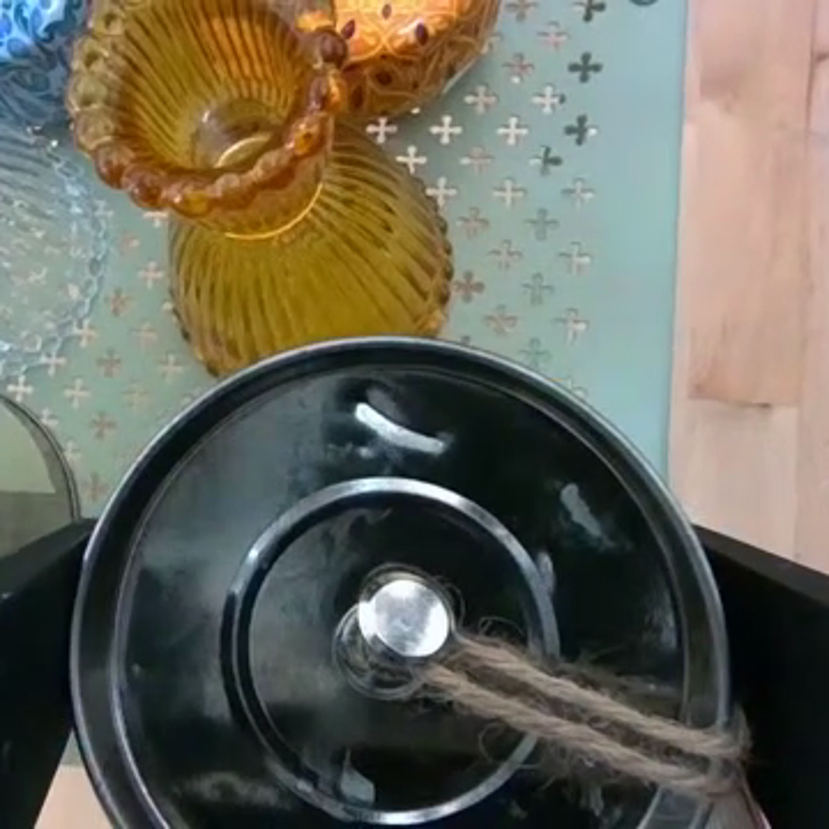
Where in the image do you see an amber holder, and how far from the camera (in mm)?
<210, 104>, 110 millimetres
